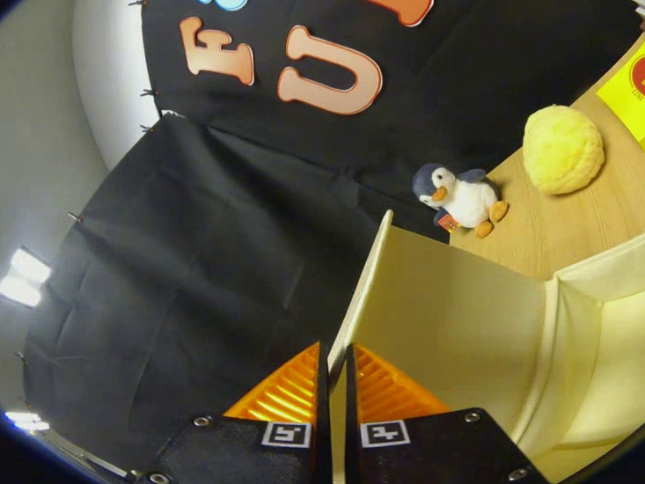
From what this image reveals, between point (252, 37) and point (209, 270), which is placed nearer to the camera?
point (252, 37)

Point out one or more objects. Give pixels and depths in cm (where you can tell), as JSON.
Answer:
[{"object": "yellow bumpy ball", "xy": [561, 148], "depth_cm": 30.2}, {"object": "wooden table", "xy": [606, 207]}, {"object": "small plush penguin", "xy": [463, 198], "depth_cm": 55.6}]

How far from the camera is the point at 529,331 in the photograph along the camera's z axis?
0.673 ft

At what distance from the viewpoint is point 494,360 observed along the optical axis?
18.3 cm

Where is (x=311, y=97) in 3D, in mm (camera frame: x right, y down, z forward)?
(-36, -493, 760)

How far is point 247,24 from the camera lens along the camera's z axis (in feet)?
1.775

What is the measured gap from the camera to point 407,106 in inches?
26.70

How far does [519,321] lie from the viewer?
0.205m

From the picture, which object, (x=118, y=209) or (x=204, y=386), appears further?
(x=118, y=209)

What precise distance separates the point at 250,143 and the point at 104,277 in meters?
0.791

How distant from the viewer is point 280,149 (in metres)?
1.046

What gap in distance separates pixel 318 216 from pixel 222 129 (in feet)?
1.875

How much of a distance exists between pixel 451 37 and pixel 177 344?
121.3 centimetres

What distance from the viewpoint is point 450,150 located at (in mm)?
771

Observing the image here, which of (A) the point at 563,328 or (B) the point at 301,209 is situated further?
(B) the point at 301,209

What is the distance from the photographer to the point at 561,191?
13.73 inches

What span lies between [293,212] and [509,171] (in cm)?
72.0

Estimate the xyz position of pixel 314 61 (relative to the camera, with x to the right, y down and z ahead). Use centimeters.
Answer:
(-2.8, -55.1, 62.7)
